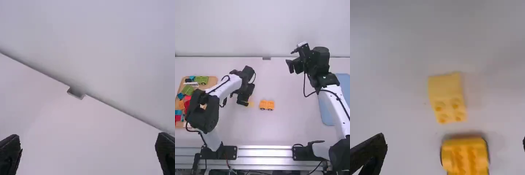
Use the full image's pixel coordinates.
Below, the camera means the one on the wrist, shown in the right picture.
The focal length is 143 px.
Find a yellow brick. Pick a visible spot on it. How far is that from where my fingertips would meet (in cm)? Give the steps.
Where the fingertips would meet: pixel (455, 140), depth ≈ 9.5 cm
Yellow brick: pixel (446, 96), depth ≈ 13.7 cm
Forward = object depth - fingertip depth = 13.7 - 9.5 = 4.2 cm
Right of the fingertips ≈ -0.9 cm
Down from the fingertips ≈ -2.7 cm
Total distance = √(forward² + right² + down²) = √(4.2² + (-0.9)² + (-2.7)²) = 5.1 cm
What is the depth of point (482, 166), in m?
0.17
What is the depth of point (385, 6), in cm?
11.5
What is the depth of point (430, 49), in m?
0.13
